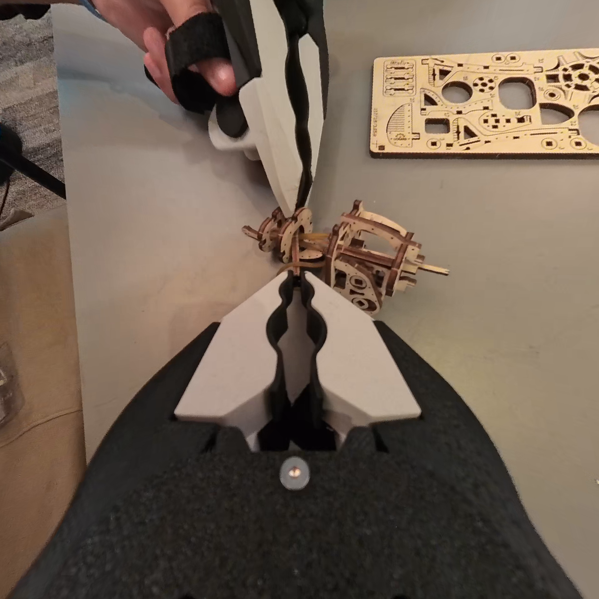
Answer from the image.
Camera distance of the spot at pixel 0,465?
The depth is 6.8 in.
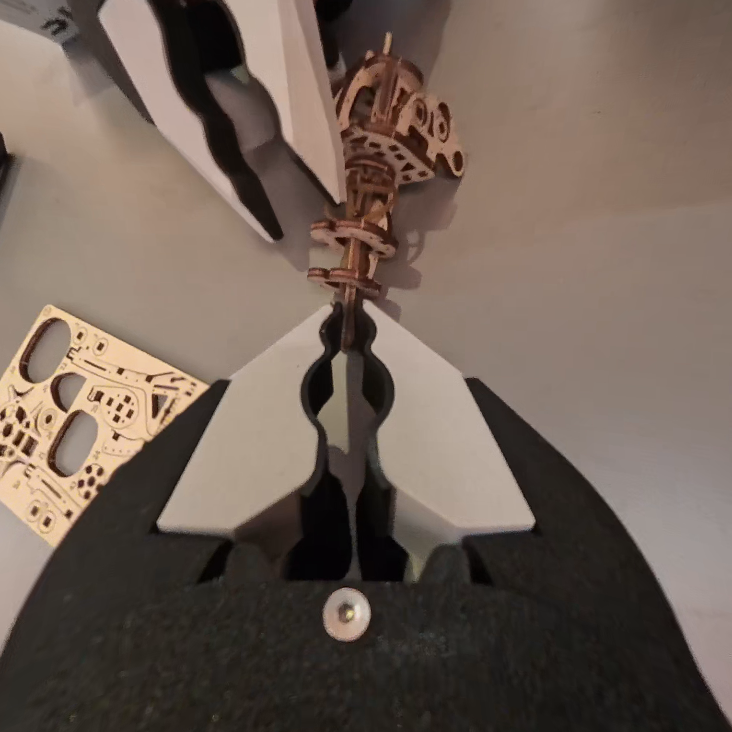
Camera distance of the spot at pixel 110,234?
The depth is 8.4 in.
